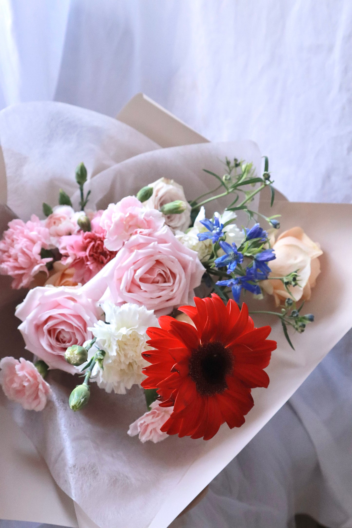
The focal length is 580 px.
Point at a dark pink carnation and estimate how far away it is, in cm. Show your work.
Position in the image: (85, 253)
Opposite edges: (60, 240), (106, 263)
Apparent size = sqrt((106 - 60)^2 + (263 - 240)^2) = 51 px
Physical size: about 4.1 cm
Depth = focal length * physical size / apparent size = 580 * 4.1 / 51 = 46.6 cm
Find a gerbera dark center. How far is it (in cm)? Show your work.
Position in the image: (210, 368)
Opposite edges: (207, 395), (214, 342)
Apparent size = sqrt((214 - 207)^2 + (395 - 342)^2) = 53 px
Physical size: about 3.8 cm
Depth = focal length * physical size / apparent size = 580 * 3.8 / 53 = 41.6 cm
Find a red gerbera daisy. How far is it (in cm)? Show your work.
Position in the image: (207, 366)
Opposite edges: (180, 436), (232, 300)
Apparent size = sqrt((232 - 180)^2 + (436 - 300)^2) = 146 px
Physical size: about 10.0 cm
Depth = focal length * physical size / apparent size = 580 * 10.0 / 146 = 39.7 cm
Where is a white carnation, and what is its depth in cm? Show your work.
Position in the image: (122, 345)
Opposite edges: (114, 391), (129, 303)
Apparent size = sqrt((129 - 114)^2 + (391 - 303)^2) = 89 px
Physical size: about 6.2 cm
Depth = focal length * physical size / apparent size = 580 * 6.2 / 89 = 40.4 cm
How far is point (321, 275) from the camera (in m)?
0.54
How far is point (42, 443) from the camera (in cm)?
45.2
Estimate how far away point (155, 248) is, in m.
0.42
